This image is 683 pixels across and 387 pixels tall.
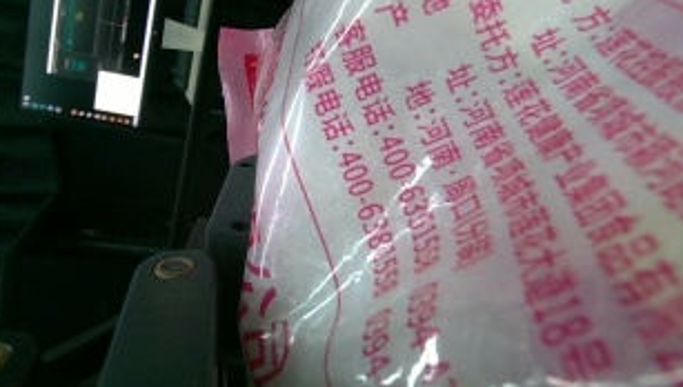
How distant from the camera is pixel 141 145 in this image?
216.5 centimetres

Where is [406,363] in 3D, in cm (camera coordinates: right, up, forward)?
(0.9, -2.4, 6.7)

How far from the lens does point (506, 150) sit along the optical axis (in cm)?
7.6

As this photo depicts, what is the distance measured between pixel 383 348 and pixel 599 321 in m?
0.03

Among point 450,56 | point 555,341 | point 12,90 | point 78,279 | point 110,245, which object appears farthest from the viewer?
point 12,90

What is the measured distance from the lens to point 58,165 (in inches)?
83.34

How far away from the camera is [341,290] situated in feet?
0.26

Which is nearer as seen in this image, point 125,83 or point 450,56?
point 450,56

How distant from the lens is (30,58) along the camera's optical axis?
1.86 m

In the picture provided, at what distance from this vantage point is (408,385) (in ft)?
0.22

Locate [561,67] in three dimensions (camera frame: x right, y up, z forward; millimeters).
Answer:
(35, 20, 78)

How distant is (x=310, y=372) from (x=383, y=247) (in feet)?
0.07

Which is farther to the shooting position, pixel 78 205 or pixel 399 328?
pixel 78 205

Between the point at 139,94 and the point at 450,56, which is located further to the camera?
the point at 139,94

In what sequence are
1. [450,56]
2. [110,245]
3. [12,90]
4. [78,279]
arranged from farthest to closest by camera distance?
[12,90] > [110,245] > [78,279] > [450,56]

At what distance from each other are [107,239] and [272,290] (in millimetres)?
2265

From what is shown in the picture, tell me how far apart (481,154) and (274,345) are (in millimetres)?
45

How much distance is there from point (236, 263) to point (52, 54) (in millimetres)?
2194

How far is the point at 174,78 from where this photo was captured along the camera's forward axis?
6.469 feet

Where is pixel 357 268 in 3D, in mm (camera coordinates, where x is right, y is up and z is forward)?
(2, -12, 78)

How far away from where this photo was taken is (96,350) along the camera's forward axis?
6.9 centimetres

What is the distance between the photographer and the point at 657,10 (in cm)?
7.2
